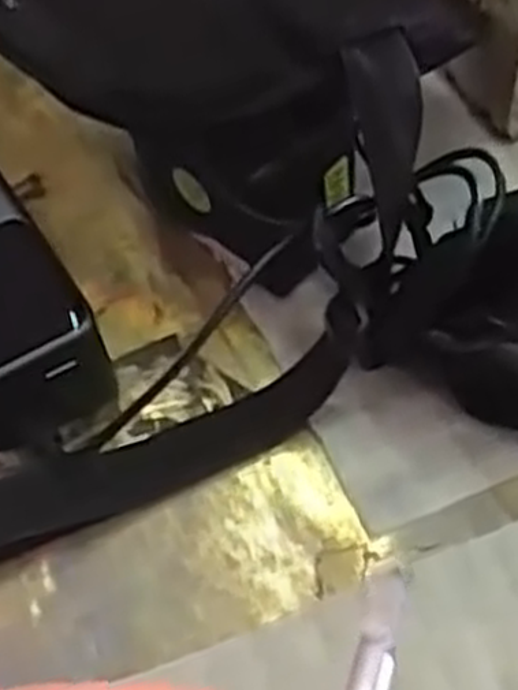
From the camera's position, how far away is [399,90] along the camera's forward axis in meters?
0.352

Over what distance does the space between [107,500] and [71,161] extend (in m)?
0.170

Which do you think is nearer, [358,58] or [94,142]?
[358,58]

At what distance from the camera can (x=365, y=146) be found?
1.187 feet

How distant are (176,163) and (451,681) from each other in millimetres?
212

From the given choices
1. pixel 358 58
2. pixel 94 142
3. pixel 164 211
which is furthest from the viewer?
pixel 94 142

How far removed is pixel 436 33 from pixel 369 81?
0.047 m

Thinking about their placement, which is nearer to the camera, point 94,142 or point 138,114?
point 138,114

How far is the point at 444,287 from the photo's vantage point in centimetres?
34.9

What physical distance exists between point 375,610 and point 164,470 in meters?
0.093

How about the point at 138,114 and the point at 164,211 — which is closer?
the point at 138,114

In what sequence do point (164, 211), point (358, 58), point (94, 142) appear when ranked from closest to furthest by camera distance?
point (358, 58) < point (164, 211) < point (94, 142)

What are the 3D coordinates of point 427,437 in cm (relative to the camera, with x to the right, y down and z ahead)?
(6.2, 3.4, 38.6)

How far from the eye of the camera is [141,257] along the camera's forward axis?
17.51 inches

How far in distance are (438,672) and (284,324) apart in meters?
0.150

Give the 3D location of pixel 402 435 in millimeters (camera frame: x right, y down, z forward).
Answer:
(53, 33, 388)

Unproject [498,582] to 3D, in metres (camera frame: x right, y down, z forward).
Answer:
(0.082, 0.081, 0.351)

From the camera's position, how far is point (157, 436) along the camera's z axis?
1.292ft

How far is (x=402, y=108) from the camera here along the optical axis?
1.156 feet

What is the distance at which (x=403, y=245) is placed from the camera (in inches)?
15.01

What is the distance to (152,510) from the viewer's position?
38.3 centimetres

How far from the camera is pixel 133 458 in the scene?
15.27 inches

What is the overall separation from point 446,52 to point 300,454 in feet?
0.511
